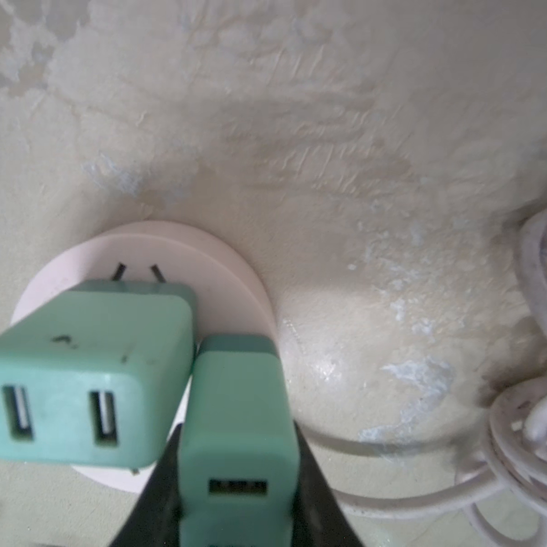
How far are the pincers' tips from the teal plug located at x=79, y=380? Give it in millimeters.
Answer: 50 mm from the fingertips.
